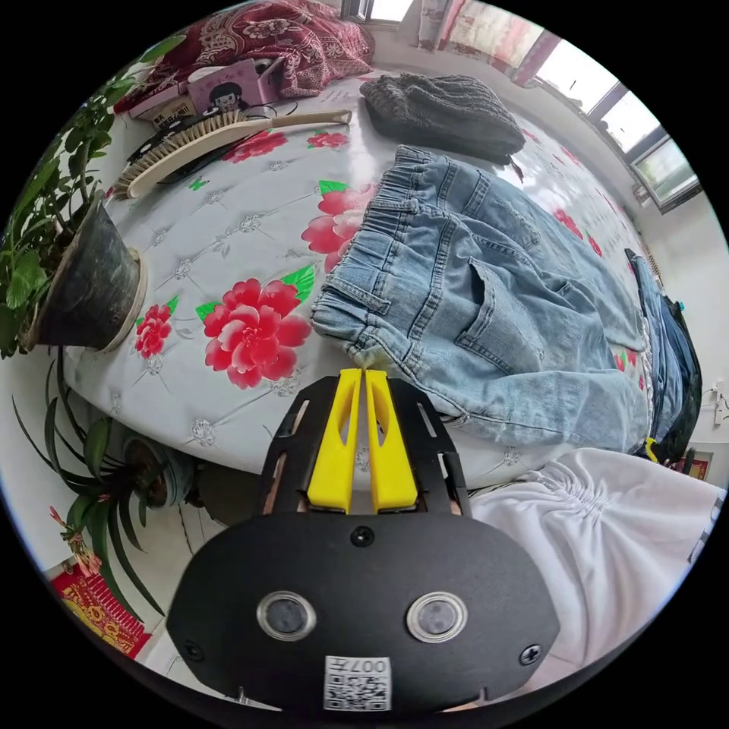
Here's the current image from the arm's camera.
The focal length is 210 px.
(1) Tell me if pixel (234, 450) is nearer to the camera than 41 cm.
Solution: yes
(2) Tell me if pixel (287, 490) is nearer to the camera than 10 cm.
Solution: yes
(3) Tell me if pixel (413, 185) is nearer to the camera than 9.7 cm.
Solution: no
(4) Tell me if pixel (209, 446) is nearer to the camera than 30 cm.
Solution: yes
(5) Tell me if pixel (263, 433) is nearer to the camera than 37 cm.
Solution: yes
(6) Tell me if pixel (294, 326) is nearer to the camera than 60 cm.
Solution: yes
